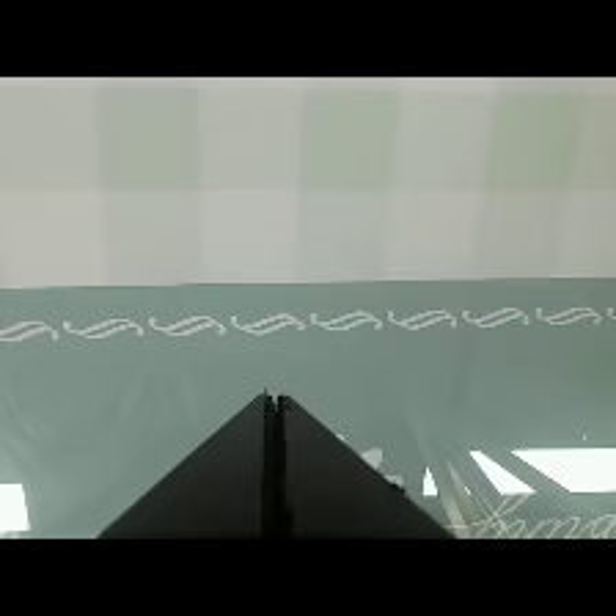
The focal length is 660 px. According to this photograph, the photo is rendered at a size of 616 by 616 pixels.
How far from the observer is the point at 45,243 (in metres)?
0.27

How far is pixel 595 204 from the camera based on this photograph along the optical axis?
28.6 cm

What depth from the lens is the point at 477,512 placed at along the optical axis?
0.34 meters

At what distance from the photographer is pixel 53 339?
27.9cm

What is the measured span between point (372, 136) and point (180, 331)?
0.375 feet

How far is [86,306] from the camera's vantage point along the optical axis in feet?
0.91

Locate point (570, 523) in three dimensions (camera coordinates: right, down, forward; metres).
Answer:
(0.149, 0.108, 0.347)

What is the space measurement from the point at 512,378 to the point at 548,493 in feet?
0.24

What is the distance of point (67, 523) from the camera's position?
31.2 centimetres

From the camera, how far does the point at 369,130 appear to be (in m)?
0.26

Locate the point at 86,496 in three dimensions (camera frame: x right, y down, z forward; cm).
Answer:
(-9.3, 8.3, 30.8)

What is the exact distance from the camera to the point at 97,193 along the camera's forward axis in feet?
0.85

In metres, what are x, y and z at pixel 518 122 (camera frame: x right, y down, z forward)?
(0.095, -0.080, 0.270)

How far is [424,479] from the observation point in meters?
0.33

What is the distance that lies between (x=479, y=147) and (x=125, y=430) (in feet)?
0.65

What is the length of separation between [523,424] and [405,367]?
0.07 metres

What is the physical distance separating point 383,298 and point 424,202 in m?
0.04

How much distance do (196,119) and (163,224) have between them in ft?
0.14
